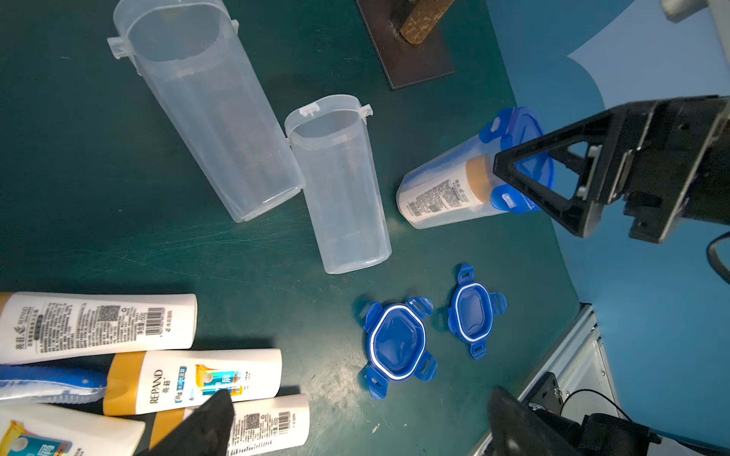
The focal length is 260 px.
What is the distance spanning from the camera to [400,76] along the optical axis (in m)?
0.348

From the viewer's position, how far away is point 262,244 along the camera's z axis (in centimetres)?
24.9

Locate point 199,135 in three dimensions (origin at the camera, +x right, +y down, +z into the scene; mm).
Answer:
(-112, -73, 178)

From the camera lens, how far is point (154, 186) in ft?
0.698

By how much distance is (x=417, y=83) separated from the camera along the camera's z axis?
14.37 inches

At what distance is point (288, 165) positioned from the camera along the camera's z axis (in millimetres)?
203

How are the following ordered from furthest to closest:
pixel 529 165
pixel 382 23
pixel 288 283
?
pixel 382 23
pixel 288 283
pixel 529 165

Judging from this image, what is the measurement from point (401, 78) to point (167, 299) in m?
0.359

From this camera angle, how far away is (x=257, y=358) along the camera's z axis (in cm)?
21.9

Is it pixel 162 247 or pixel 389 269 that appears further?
pixel 389 269

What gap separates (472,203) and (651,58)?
1.312ft

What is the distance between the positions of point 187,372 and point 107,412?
0.050 meters

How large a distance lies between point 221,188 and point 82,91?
0.429ft

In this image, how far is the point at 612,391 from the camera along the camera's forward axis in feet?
1.834

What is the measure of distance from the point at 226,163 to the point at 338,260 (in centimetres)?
11.5

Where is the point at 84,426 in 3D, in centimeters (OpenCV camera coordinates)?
(-18.1, 11.0, 16.6)

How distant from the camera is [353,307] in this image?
289 millimetres

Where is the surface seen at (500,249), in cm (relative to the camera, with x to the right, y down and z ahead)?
(23.4, 0.4, 42.5)

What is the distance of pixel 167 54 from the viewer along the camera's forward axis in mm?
165

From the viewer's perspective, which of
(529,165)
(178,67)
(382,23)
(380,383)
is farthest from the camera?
(382,23)

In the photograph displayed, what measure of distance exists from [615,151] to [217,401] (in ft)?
0.688

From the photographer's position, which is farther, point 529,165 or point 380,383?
point 380,383

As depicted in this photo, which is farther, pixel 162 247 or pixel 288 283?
pixel 288 283
